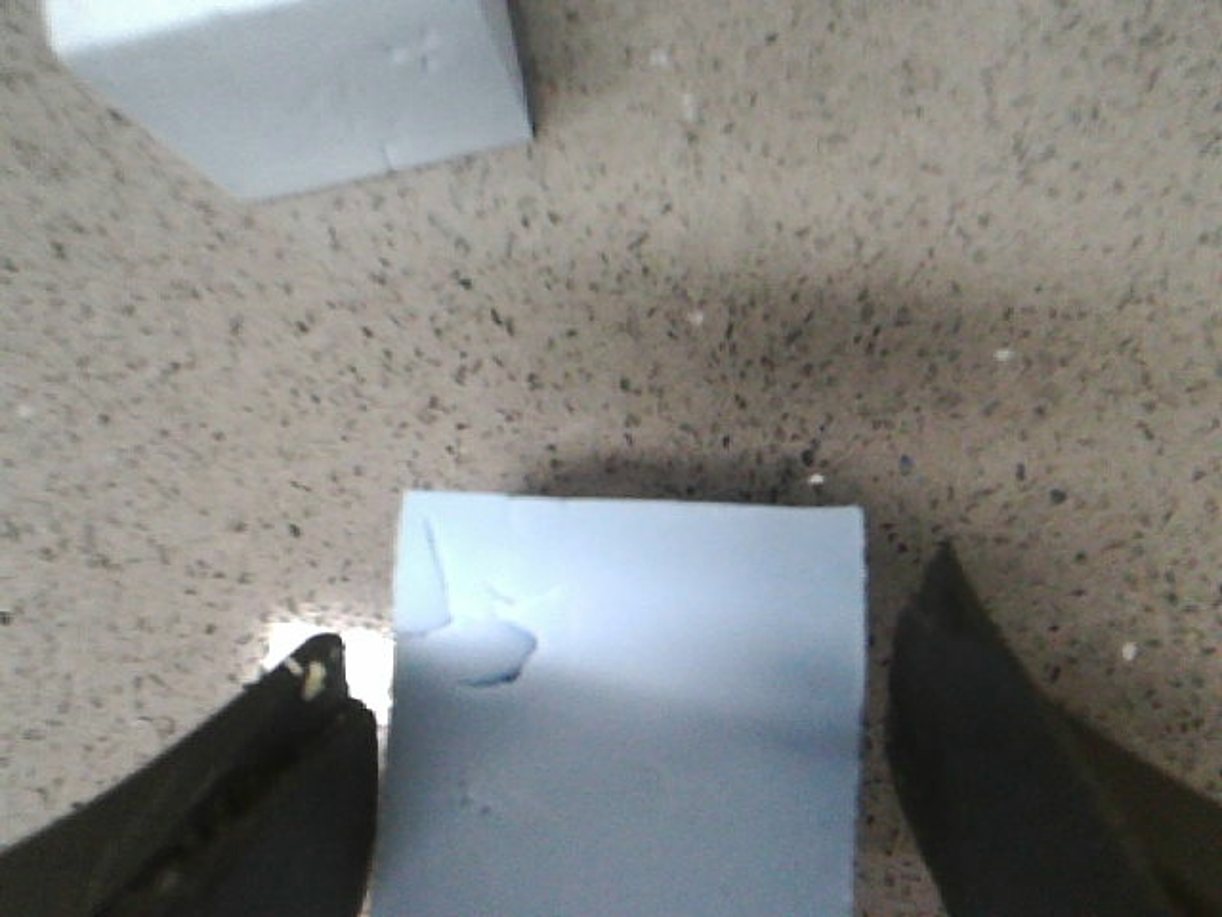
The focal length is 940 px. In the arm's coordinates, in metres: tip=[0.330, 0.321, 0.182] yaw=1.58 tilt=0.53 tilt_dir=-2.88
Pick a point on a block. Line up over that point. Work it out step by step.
Block: pixel (650, 805)
Going straight down, the gripper lands at: (629, 694)
Gap right in the image ≈ 0.003 m
Gap up in the image ≈ -0.012 m
Image right, in the arm's axes = (cos(yaw), sin(yaw)) = (cos(1.58), sin(1.58)) = (-0.009, 1.000)
Image up, in the arm's axes = (-sin(yaw), cos(yaw)) = (-1.000, -0.009)
Move = gap right × image right + gap up × image up = 0.003 × (-0.009, 1.000) + (-0.012) × (-1.000, -0.009) = (0.012, 0.003) m
New position = tip + move = (0.330, 0.321) + (0.012, 0.003) = (0.342, 0.324) m
Distance to move = √(0.012² + 0.003²) = 0.012 m
Lined up before moving (within 0.02 m)? 0.012 < 0.02, so yes
